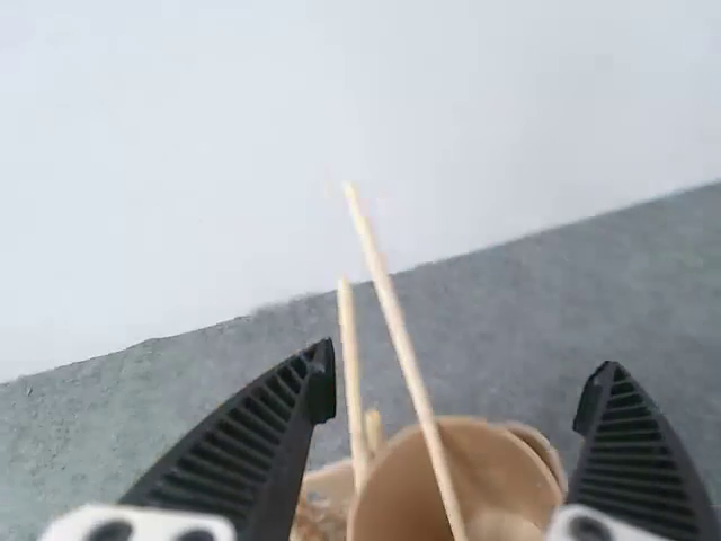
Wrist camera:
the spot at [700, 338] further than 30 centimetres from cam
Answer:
Yes.
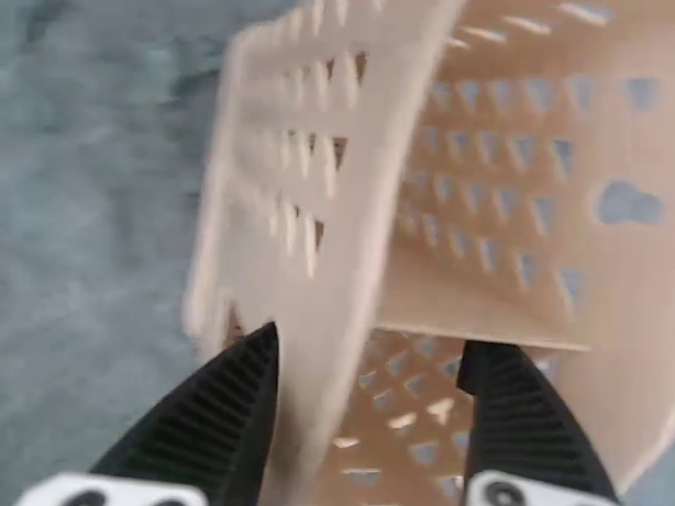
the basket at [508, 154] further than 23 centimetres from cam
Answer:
No.
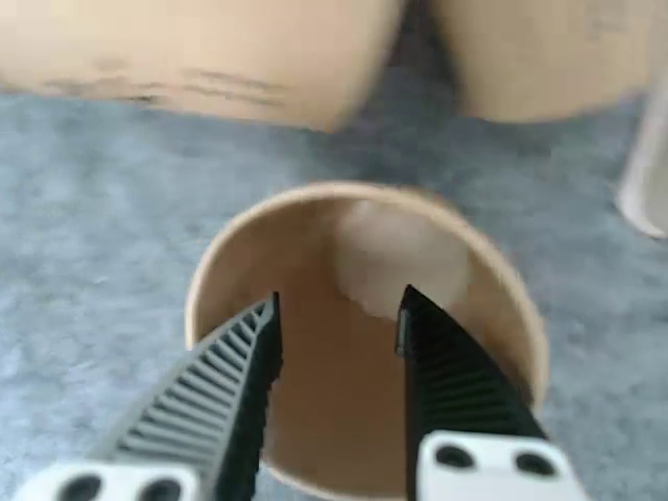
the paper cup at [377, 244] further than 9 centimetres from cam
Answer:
Yes.
